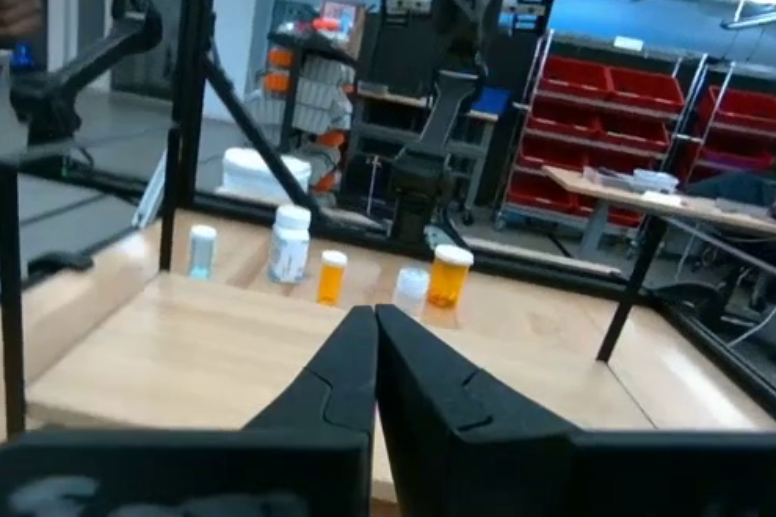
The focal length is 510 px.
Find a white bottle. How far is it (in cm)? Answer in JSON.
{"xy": [290, 234], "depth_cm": 57.9}
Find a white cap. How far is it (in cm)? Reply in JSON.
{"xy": [453, 256], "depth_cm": 59.5}
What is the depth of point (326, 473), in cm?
3.5
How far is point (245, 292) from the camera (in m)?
0.451
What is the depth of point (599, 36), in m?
4.389
